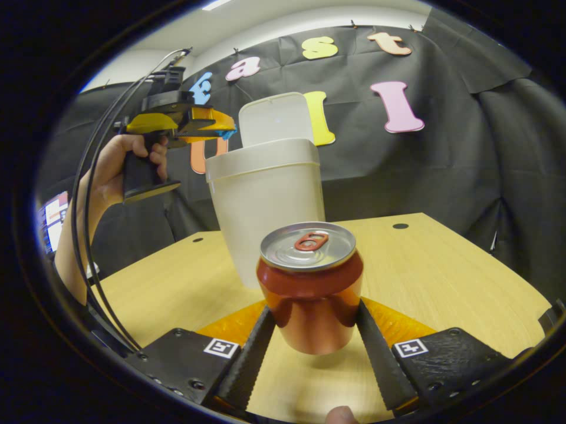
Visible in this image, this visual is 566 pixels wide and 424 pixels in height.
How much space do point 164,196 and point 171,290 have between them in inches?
36.15

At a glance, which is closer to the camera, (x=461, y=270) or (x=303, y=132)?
(x=461, y=270)

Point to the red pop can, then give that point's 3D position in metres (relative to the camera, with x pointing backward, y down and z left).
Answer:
[311, 288], at (-0.084, 0.043, -0.013)

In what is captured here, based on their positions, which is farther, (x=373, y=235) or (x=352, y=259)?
(x=373, y=235)

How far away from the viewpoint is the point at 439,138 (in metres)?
0.487

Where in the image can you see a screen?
(55, 221)

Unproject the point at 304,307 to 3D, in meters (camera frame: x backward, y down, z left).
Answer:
(-0.087, 0.057, -0.009)

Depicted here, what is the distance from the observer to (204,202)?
0.980m

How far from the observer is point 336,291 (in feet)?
0.276

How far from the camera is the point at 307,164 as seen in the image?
0.944 ft

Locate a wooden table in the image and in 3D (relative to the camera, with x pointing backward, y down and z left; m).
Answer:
(445, 277), at (-0.225, 0.135, -0.286)

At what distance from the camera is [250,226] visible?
12.87 inches

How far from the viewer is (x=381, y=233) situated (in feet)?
1.715

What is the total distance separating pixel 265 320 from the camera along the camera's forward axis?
10.8 cm

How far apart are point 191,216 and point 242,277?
840mm

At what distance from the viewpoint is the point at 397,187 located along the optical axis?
0.621m

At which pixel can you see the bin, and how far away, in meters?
(266, 200), 0.305 meters

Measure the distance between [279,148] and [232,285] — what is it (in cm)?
32.9

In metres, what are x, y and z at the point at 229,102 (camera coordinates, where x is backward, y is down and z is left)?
(-0.847, -0.680, 0.328)

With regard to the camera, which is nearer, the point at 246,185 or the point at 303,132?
the point at 246,185

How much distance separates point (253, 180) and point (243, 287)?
0.818 feet
